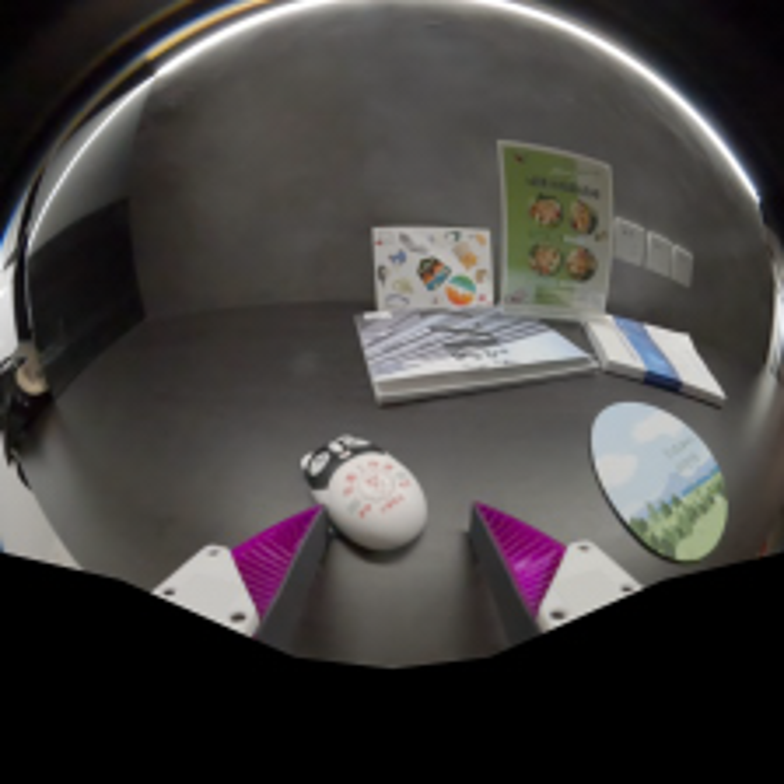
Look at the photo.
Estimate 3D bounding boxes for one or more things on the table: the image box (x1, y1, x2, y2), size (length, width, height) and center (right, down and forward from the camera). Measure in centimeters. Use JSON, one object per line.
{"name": "white computer mouse", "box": [301, 434, 427, 550], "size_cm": [9.5, 5.6, 3.6], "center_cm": [-2.1, 6.8, 20.0]}

